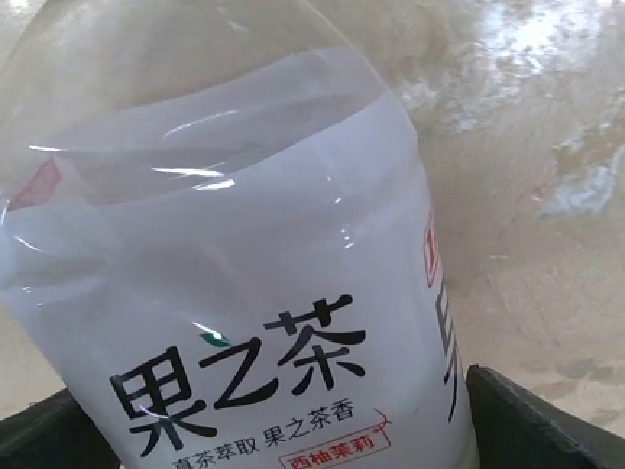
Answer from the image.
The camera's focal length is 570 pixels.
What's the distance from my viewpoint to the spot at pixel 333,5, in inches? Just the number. 5.6
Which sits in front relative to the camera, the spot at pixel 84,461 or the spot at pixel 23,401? spot at pixel 84,461
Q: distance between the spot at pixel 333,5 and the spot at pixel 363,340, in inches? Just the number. 3.4
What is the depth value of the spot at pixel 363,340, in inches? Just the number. 3.9
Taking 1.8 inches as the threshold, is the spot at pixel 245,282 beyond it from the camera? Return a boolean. true
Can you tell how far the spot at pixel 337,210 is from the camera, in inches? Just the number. 3.6
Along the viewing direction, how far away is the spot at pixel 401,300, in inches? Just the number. 3.9
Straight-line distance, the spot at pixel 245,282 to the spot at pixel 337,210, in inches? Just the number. 0.8
